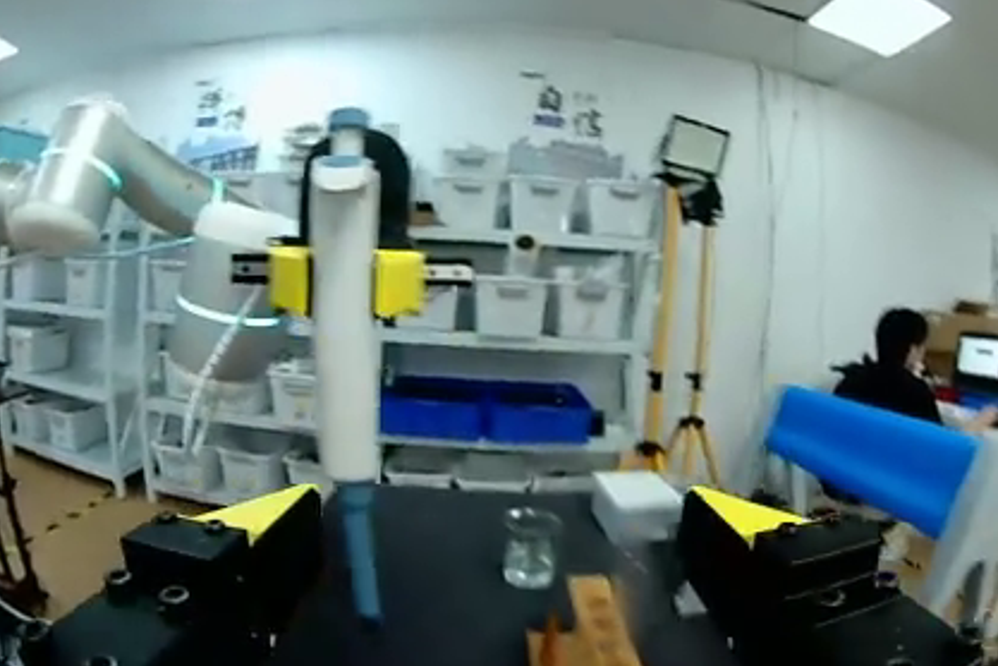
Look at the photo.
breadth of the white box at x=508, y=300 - 0.25 m
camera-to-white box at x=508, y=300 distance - 1.91 m
